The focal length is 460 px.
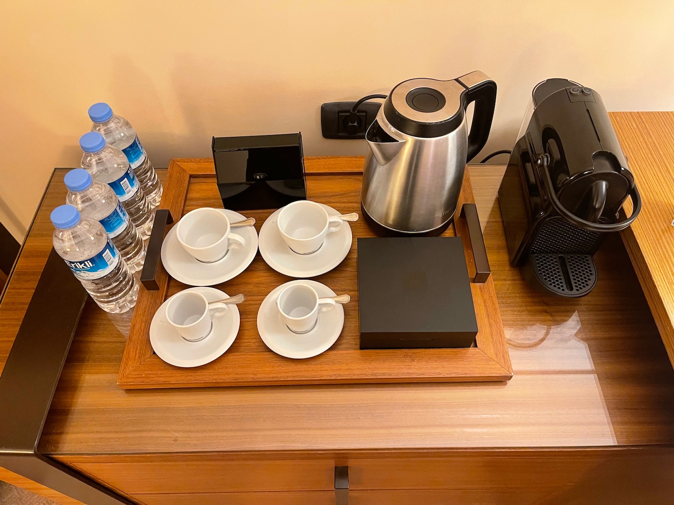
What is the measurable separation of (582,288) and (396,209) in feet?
1.07

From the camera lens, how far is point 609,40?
0.80 metres

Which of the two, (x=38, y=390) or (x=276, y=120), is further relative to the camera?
(x=276, y=120)

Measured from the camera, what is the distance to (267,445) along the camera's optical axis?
0.64 meters

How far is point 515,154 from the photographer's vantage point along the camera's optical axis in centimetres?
80

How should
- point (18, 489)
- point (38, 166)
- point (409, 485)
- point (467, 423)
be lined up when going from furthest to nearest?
point (18, 489) → point (38, 166) → point (409, 485) → point (467, 423)

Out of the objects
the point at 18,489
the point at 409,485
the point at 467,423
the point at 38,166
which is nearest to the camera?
the point at 467,423

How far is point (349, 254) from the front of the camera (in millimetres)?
784

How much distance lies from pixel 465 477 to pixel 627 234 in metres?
0.49

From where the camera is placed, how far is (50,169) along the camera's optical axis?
3.47 feet

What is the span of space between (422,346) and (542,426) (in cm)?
20

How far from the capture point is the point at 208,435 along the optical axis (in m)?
0.65

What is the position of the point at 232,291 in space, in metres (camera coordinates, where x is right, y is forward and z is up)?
(-0.17, 0.75, -0.06)

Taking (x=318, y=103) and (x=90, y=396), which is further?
(x=318, y=103)

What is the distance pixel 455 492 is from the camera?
889 millimetres

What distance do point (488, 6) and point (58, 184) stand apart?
890mm

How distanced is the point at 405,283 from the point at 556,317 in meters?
0.27

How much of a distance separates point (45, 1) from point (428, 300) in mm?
784

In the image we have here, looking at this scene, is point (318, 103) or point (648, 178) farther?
point (318, 103)

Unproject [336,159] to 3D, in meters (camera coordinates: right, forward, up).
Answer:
(0.00, 0.91, 0.18)

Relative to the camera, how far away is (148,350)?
69cm

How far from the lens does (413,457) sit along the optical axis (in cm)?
67

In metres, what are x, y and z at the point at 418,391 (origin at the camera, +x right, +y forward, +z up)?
(0.12, 0.67, -0.20)
